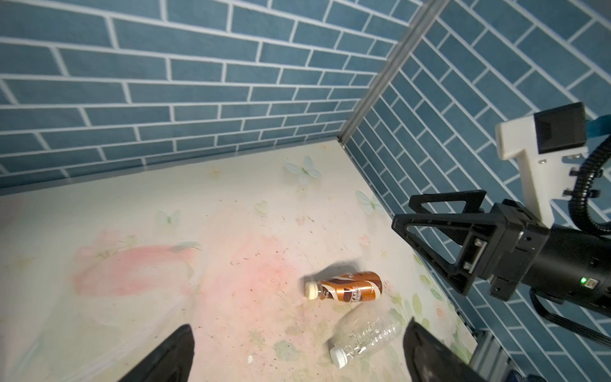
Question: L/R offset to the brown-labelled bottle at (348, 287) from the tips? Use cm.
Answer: right by 11.2 centimetres

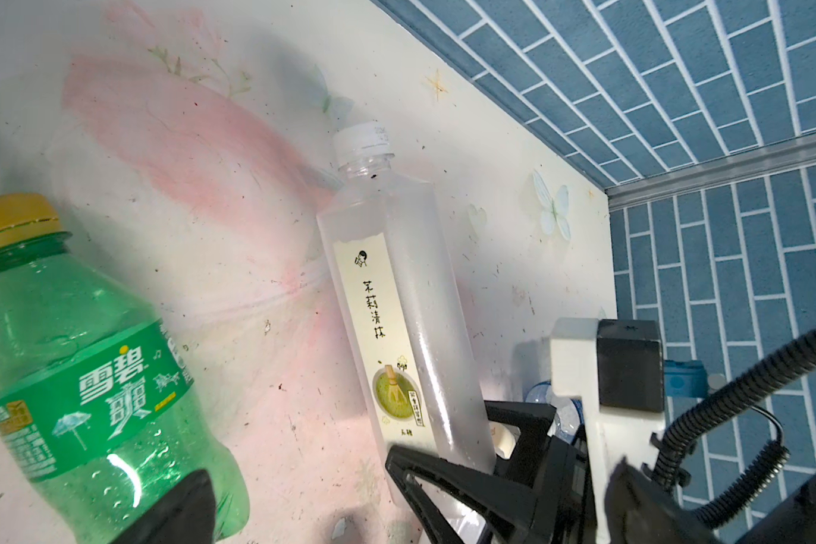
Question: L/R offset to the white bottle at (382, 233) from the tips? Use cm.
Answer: left by 1.1 centimetres

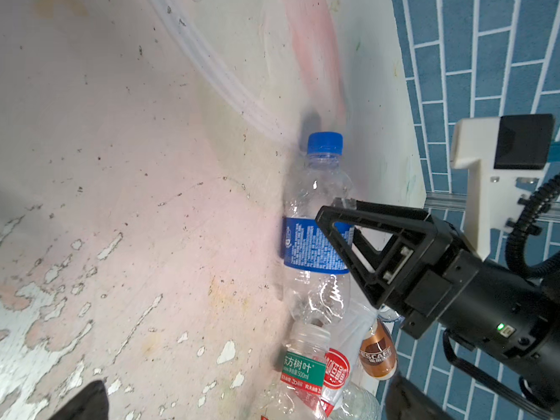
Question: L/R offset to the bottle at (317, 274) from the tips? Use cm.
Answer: right by 6.8 centimetres

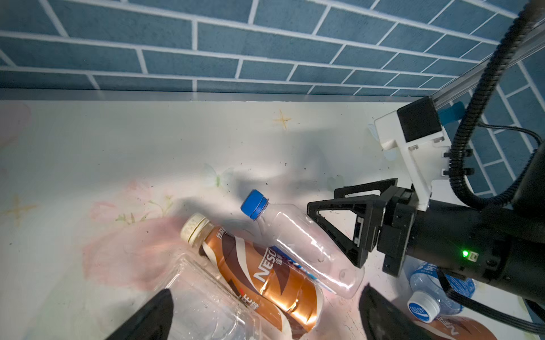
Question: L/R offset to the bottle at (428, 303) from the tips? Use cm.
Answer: right by 23.1 centimetres

